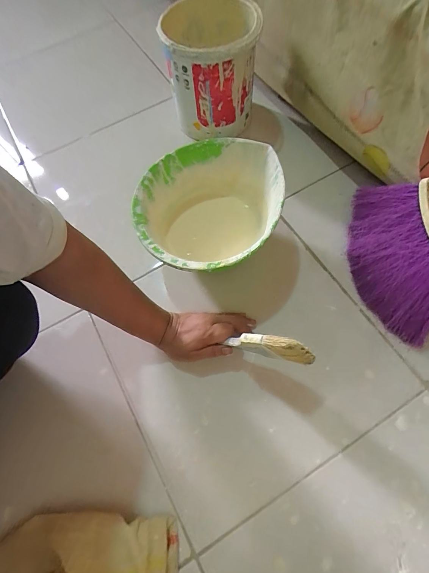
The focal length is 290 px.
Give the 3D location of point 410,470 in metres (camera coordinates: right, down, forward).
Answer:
(0.273, 0.256, 0.410)

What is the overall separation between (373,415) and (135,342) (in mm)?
386

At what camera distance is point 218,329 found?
1.441ft

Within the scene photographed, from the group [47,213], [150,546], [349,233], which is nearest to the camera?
[47,213]

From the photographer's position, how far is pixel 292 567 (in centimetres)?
37.7

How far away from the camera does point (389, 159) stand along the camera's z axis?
19.55 inches

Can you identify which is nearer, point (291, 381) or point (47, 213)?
point (47, 213)

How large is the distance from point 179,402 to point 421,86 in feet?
1.87

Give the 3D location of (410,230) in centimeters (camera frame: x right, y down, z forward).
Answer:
(29.9, -8.6, 44.8)

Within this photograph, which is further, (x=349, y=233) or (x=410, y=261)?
(x=349, y=233)

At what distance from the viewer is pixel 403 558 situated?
37.4cm

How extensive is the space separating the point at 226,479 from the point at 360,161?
60.7cm

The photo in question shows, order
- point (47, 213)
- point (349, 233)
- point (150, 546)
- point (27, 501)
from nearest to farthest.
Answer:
1. point (47, 213)
2. point (150, 546)
3. point (27, 501)
4. point (349, 233)

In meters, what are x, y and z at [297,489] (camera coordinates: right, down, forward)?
(0.115, 0.281, 0.408)

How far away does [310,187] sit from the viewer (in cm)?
61.9

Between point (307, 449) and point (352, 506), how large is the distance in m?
0.09

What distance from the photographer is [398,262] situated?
46.1 centimetres

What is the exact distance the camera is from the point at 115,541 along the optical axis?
36.2 cm

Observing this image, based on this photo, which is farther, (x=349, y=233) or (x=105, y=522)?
(x=349, y=233)

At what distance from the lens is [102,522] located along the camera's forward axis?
379 mm

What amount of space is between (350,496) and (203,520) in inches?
7.96

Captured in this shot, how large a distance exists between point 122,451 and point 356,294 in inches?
17.85

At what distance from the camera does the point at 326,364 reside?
46.7cm
